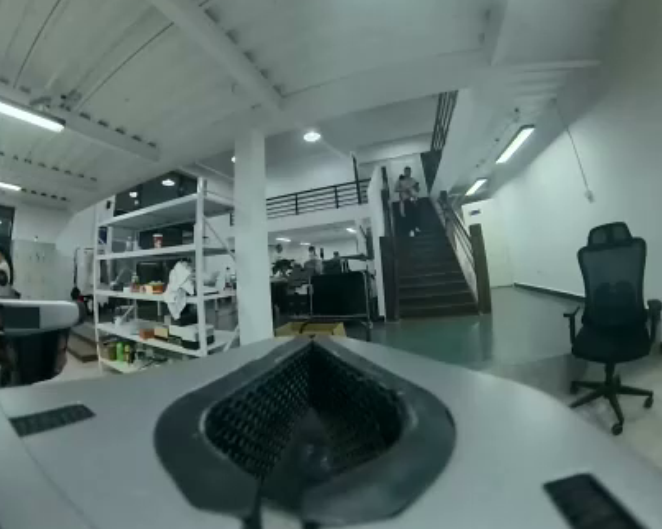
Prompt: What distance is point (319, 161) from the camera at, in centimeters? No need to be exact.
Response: About 831 centimeters.

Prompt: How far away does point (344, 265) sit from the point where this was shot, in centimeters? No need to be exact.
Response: About 417 centimeters.

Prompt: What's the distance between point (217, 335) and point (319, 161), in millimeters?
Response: About 7482 millimeters.

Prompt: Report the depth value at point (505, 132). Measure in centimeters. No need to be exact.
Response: About 302 centimeters.

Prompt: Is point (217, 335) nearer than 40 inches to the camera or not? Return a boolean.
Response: False

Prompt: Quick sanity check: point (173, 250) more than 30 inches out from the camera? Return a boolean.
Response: True

